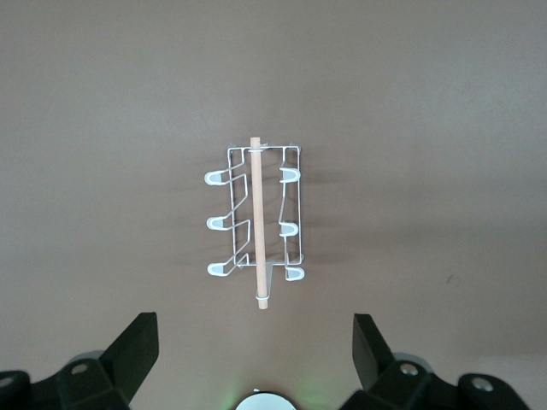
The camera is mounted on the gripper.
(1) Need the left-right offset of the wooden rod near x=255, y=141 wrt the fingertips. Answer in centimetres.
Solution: left: 1.9 centimetres
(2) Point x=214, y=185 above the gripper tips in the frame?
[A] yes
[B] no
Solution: A
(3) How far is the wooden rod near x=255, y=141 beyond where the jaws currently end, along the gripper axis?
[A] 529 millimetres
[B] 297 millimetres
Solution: B
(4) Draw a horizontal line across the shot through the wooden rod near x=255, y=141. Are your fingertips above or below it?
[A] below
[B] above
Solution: A
